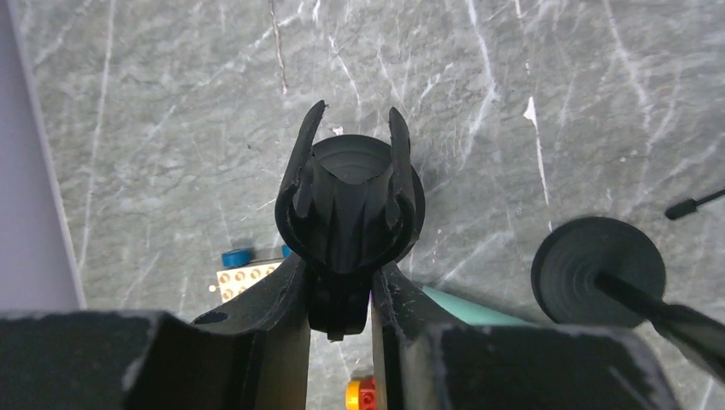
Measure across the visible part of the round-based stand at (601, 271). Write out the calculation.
Actual span ≈ 11.1 cm
Edge pixels: (532, 267), (665, 275)
Span in pixels = √((665 − 532)² + (275 − 267)²) = 133 px
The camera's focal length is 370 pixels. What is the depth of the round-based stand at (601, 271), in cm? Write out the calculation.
Depth = focal length × actual span ÷ span in pixels = 370 × 11.1 ÷ 133 = 30.9 cm
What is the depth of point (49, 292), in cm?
41.7
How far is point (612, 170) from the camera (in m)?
0.328
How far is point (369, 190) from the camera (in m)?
0.134
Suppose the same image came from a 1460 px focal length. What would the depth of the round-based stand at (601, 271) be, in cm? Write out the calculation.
Depth = focal length × actual span ÷ span in pixels = 1460 × 11.1 ÷ 133 = 121.8 cm
